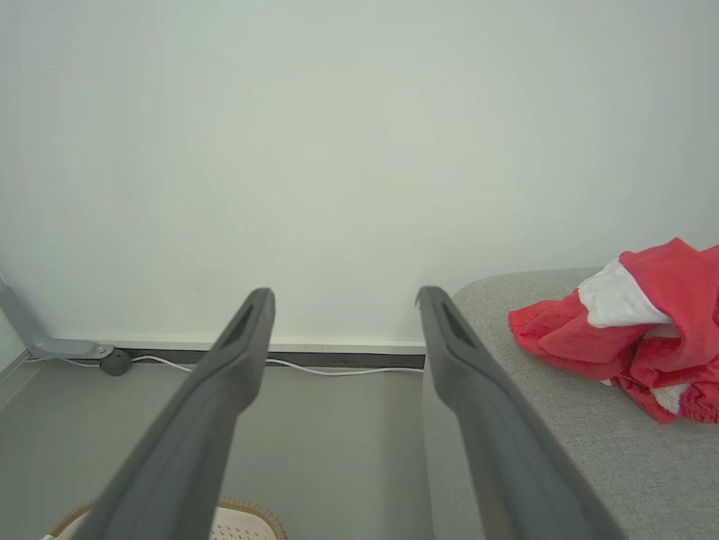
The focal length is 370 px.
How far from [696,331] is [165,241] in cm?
65.5

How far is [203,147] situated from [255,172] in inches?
3.26

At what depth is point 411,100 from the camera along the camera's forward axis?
1.581ft

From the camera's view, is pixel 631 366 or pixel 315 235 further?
pixel 315 235

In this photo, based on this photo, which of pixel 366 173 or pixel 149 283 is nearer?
pixel 366 173

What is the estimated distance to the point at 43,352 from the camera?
69.1 centimetres

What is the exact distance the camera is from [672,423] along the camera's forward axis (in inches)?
9.64

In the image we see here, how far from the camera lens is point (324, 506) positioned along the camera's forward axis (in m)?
0.505

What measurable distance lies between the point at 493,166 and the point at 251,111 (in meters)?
0.342

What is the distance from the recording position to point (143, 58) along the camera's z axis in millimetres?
462

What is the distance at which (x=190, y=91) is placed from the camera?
484 millimetres

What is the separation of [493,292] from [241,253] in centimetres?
40.2

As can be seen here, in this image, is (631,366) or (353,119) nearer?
(631,366)

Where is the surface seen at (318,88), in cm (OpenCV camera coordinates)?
(-5.3, -23.8, 47.9)

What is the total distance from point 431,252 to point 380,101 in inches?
9.39

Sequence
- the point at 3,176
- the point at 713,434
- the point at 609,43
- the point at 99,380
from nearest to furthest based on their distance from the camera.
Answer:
the point at 713,434, the point at 609,43, the point at 3,176, the point at 99,380

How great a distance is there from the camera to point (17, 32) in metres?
0.444

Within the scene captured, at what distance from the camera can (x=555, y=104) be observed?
473mm

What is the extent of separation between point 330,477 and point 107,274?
0.526 metres

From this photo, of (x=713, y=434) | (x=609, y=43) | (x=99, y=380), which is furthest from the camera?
(x=99, y=380)

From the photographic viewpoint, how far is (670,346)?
210 millimetres

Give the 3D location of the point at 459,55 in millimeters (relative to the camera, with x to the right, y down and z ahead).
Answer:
(121, -260, 452)

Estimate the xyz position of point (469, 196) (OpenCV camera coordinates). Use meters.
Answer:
(0.159, -0.107, 0.545)
